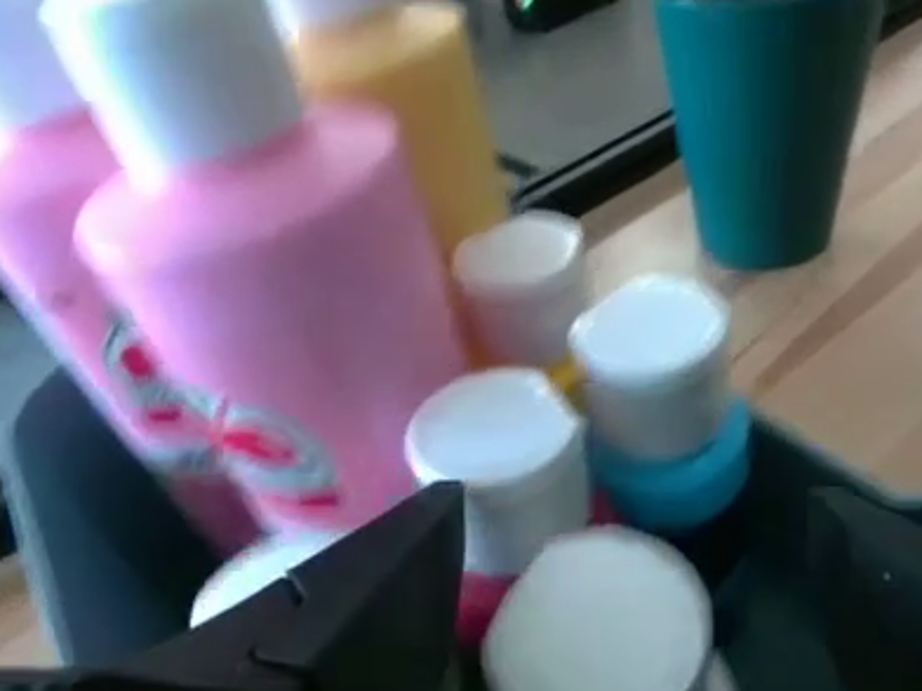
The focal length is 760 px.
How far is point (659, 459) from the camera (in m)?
0.132
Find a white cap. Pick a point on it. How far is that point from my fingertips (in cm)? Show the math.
Where the fingertips would meet: at (637, 531), depth ≈ 11.0 cm
White cap: at (163, 31), depth ≈ 9.1 cm
Ahead = object depth - fingertip depth = 9.1 - 11.0 = -1.9 cm
Right of the fingertips ≈ -5.9 cm
Down from the fingertips ≈ -6.3 cm
Straight-line distance = √(ahead² + right² + down²) = √((-1.9)² + (-5.9)² + (-6.3)²) = 8.8 cm
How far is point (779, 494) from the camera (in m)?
0.180
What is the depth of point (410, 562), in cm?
8.1
